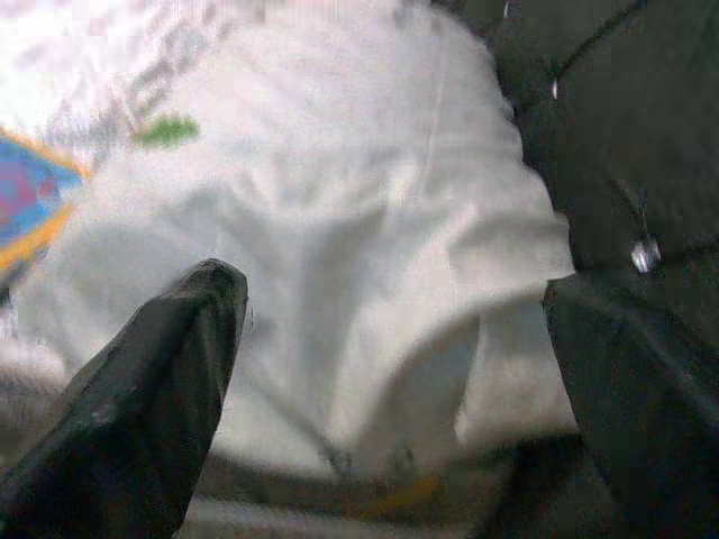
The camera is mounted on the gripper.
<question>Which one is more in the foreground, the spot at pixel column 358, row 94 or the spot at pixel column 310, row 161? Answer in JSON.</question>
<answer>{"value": "spot at pixel column 310, row 161"}</answer>
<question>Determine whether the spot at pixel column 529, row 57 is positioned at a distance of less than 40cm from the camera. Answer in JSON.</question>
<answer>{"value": false}</answer>
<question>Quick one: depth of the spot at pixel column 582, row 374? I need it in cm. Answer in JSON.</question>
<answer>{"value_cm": 8.7}</answer>
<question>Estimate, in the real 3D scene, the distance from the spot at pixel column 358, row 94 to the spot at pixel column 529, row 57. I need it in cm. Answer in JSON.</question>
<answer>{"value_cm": 33.0}</answer>
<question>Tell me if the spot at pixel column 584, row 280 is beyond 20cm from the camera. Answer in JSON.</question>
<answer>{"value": false}</answer>
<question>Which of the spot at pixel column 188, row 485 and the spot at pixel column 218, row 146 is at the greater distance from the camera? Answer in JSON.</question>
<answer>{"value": "spot at pixel column 218, row 146"}</answer>
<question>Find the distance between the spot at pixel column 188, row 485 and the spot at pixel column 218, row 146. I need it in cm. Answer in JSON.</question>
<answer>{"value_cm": 23.0}</answer>
